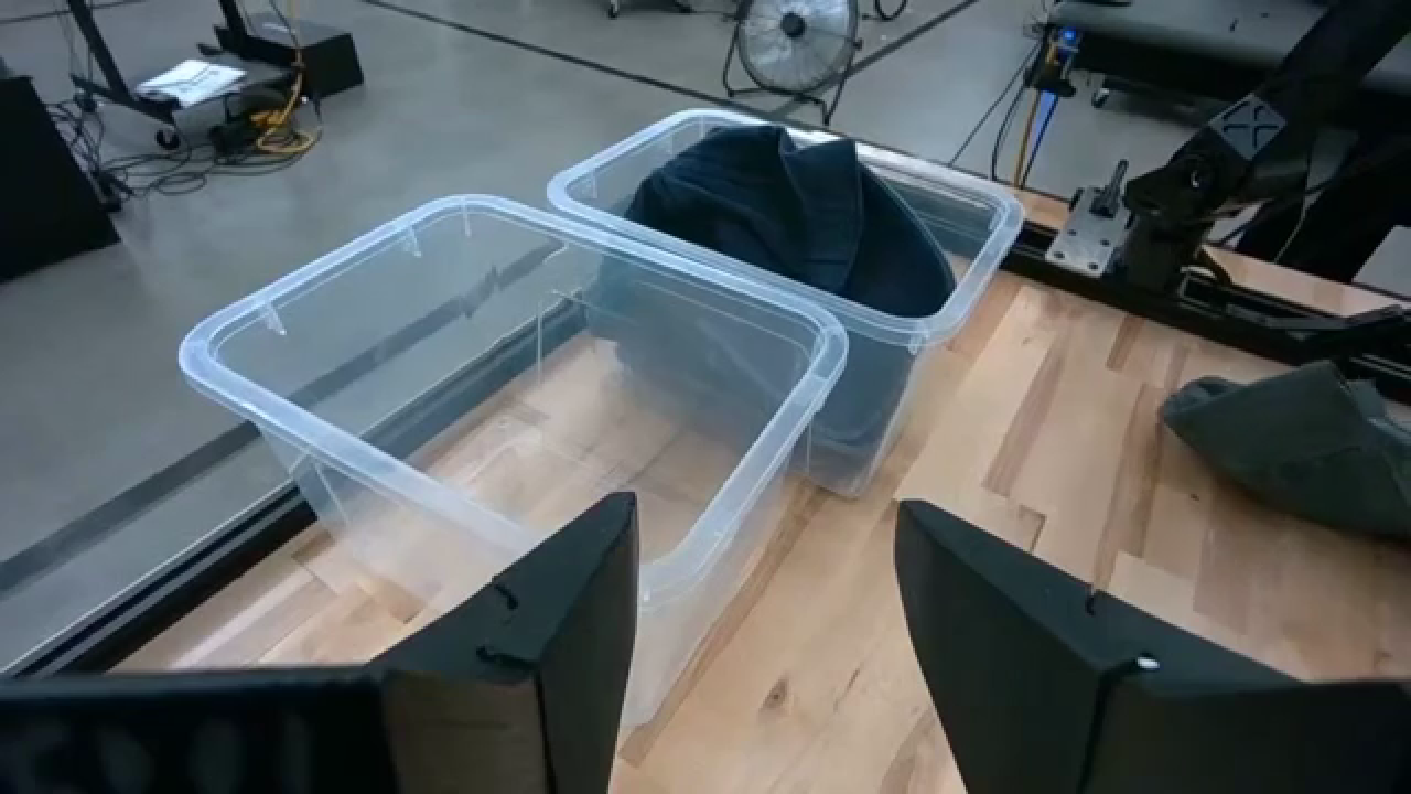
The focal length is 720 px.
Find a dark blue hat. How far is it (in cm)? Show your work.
Location: (785, 210)
Edge pixels: (673, 156), (942, 254)
Size in pixels = √((942 − 673)² + (254 − 156)²) = 286 px
True size ≈ 18.4 cm
Distance from the camera = focal length × true size ÷ size in pixels = 720 × 18.4 ÷ 286 = 46.3 cm
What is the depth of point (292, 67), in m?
2.875
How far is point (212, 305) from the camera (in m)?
1.947
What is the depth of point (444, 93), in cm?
314.0
